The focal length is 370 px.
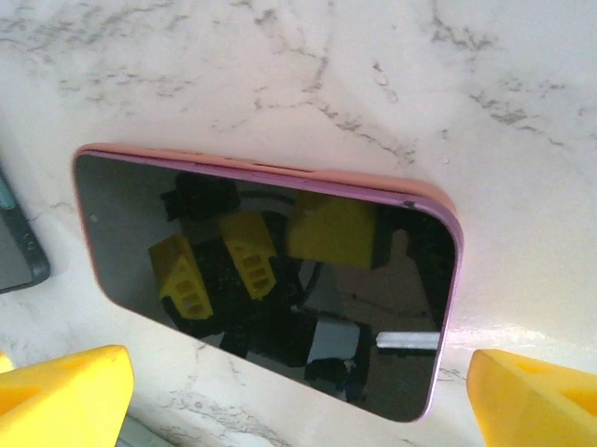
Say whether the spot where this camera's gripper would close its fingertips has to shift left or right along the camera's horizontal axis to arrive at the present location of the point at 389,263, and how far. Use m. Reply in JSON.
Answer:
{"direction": "right", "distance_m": 0.024}

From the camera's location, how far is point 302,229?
109 mm

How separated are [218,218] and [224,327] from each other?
46 mm

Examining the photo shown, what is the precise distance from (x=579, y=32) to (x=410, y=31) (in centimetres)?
3.6

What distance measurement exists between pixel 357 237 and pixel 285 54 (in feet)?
0.190

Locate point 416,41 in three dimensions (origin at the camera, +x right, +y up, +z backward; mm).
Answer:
(30, 47, -92)

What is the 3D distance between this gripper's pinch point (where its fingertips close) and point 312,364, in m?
0.037

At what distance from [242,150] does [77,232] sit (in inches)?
4.48

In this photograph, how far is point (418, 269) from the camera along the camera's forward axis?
9.7 centimetres

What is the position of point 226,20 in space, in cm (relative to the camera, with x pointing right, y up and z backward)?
(-2.2, 6.4, -11.3)

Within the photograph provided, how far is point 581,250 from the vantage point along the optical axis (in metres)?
0.091

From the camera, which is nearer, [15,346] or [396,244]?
[396,244]

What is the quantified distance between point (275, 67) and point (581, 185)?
0.087 meters

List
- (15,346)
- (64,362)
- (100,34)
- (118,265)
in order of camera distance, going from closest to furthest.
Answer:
(64,362) < (100,34) < (118,265) < (15,346)

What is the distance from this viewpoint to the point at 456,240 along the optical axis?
8.9 cm

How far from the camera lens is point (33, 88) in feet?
0.536

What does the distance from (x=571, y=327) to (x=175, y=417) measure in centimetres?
19.2

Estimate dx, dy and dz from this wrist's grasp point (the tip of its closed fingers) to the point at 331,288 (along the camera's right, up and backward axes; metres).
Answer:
(0.010, 0.017, -0.019)

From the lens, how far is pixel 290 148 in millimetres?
117

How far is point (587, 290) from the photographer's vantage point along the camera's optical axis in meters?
0.093

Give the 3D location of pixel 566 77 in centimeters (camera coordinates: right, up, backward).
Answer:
(6.0, 3.3, -8.2)

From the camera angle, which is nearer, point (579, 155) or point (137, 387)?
point (579, 155)

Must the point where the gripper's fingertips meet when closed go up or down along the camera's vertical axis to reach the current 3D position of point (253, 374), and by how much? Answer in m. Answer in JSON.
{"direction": "down", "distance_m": 0.029}

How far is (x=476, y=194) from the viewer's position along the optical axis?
3.84 inches

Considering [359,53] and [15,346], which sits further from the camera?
[15,346]

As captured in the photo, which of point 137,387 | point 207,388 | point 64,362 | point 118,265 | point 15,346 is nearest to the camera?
point 64,362

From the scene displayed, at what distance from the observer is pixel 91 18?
135 millimetres
